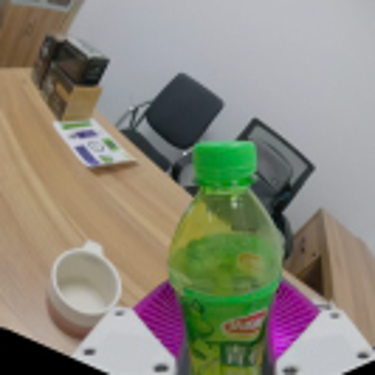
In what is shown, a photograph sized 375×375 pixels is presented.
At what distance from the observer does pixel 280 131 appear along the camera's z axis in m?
1.42

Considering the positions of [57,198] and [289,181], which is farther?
[289,181]

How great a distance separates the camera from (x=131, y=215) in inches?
17.06

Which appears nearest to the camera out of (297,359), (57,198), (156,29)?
(297,359)

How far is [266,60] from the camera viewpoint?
1.33 m

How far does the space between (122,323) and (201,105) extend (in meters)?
1.42

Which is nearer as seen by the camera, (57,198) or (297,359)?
(297,359)

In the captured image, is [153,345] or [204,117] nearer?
[153,345]

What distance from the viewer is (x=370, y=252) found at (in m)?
1.11

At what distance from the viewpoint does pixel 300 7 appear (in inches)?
44.09

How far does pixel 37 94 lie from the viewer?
0.53m

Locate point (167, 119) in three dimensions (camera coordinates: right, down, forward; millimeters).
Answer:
(-127, -405, 1452)

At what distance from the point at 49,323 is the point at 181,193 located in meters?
0.43

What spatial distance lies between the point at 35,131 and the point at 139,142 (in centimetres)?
102.5

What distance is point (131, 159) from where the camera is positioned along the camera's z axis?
0.56 m

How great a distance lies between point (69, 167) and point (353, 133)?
1490 millimetres

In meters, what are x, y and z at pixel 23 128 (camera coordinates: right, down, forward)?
(-0.350, -0.115, 0.417)

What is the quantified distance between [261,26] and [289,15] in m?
0.20

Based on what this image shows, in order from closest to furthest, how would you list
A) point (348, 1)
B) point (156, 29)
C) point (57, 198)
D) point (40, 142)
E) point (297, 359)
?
point (297, 359) < point (57, 198) < point (40, 142) < point (348, 1) < point (156, 29)

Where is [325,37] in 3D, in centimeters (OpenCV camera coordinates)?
(81.0, -92.2, 112.4)

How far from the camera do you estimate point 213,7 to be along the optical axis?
1.35 meters

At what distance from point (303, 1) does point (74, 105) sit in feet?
4.95

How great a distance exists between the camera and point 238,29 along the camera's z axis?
1333 millimetres
